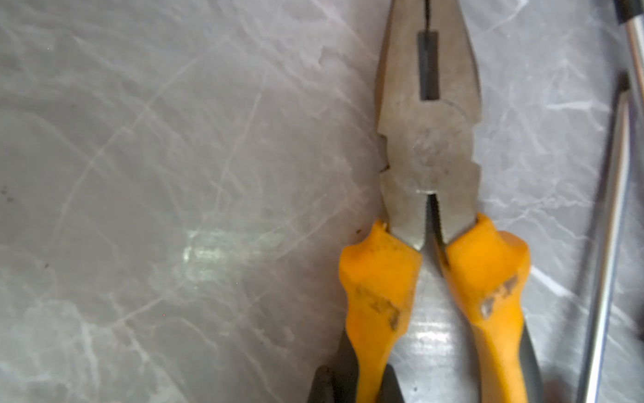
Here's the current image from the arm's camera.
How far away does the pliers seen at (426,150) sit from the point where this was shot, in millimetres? Approx. 71 millimetres.
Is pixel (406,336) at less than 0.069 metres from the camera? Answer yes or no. No.
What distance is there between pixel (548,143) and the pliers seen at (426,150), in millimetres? Approx. 44 millimetres.
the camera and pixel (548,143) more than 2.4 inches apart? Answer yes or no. Yes.
